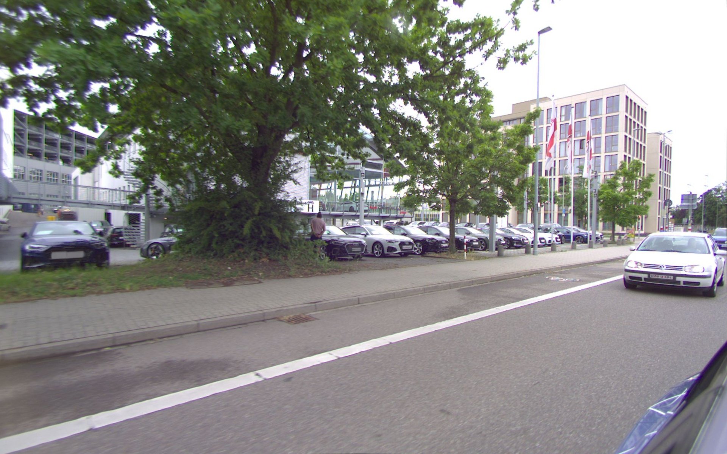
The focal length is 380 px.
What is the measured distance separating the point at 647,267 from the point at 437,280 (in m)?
4.92

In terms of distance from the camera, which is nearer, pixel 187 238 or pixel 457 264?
pixel 187 238

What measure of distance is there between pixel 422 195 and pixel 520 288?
806cm

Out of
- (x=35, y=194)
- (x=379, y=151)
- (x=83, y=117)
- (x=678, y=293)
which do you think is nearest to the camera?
(x=379, y=151)

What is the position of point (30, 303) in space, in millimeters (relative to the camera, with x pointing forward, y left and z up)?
(5715, 4992, -1186)

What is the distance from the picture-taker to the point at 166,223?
1089 cm

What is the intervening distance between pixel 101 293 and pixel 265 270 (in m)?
3.40

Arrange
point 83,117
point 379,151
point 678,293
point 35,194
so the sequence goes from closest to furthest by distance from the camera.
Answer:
point 379,151 → point 678,293 → point 83,117 → point 35,194

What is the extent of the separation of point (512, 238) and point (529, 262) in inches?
377

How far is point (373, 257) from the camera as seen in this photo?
51.6 ft

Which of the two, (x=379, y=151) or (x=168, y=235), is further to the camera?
(x=168, y=235)

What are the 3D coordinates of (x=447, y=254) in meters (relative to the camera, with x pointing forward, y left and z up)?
(15.67, -3.70, -1.27)

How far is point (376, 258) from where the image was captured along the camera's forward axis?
1462 centimetres

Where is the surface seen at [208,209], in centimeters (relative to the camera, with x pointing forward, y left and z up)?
(950, 381, 33)

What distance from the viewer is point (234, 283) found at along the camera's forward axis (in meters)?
7.98

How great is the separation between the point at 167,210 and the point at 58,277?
182 inches

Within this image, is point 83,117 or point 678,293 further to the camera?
point 83,117

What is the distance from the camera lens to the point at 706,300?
7.86 m

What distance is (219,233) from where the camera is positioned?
9788 mm

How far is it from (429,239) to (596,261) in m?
7.10

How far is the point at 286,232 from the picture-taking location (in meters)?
9.85

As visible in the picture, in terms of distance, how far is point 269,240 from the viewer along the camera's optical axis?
10.0 meters

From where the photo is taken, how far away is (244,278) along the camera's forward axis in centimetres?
846
